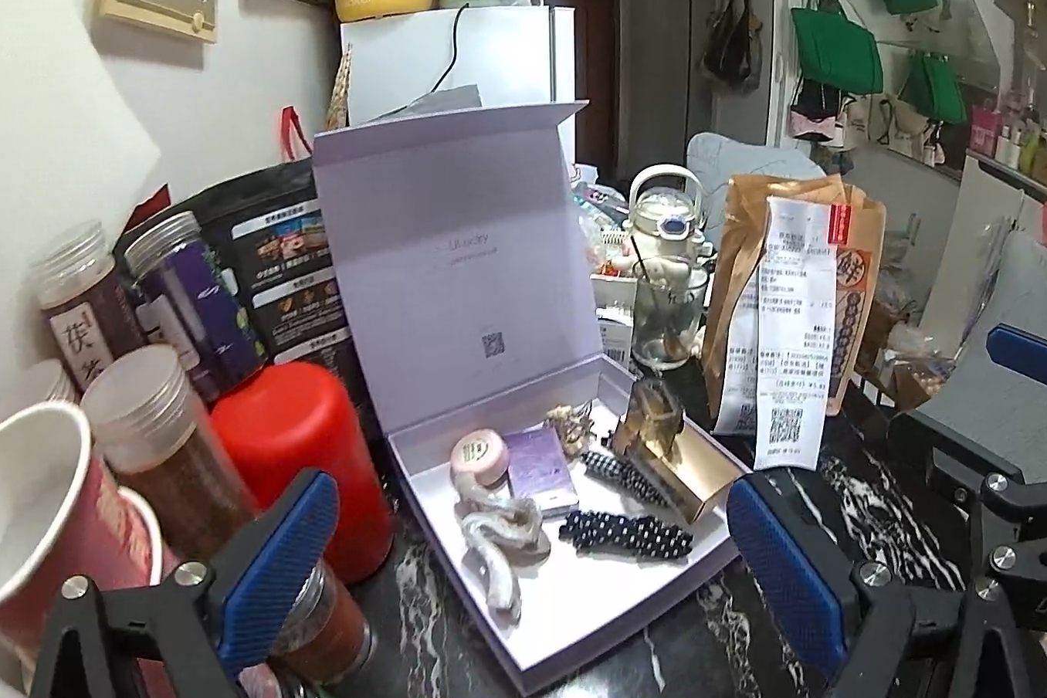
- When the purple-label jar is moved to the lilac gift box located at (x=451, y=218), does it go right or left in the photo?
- right
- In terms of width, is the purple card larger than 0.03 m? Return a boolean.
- true
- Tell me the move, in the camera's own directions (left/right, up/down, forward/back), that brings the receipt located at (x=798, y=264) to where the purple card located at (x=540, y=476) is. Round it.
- left 0.23 m, down 0.18 m and forward 0.01 m
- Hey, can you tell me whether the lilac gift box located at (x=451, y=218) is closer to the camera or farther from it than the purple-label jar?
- farther
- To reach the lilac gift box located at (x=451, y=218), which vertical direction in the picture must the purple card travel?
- up
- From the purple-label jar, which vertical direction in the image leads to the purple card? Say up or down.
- down
